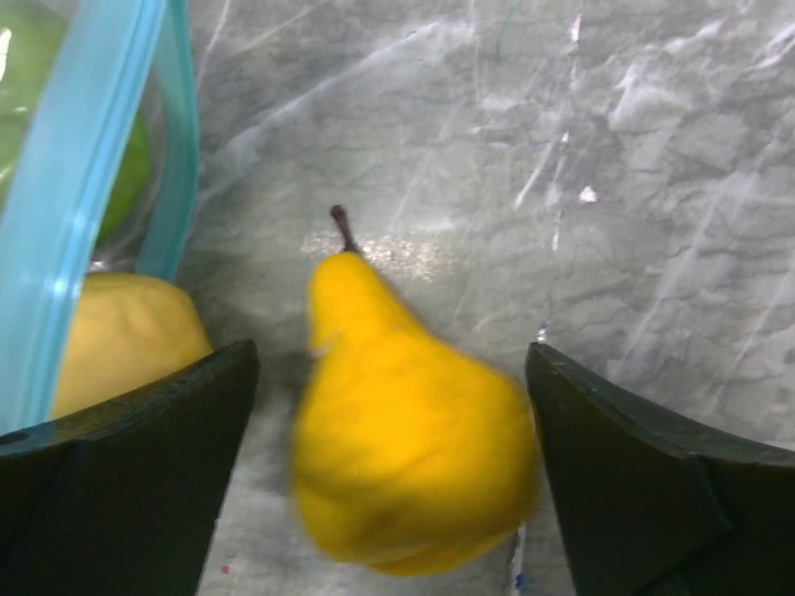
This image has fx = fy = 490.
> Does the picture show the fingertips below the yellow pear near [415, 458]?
no
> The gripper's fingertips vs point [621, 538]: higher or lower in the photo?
higher
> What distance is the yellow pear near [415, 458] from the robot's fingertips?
approx. 4.6 centimetres
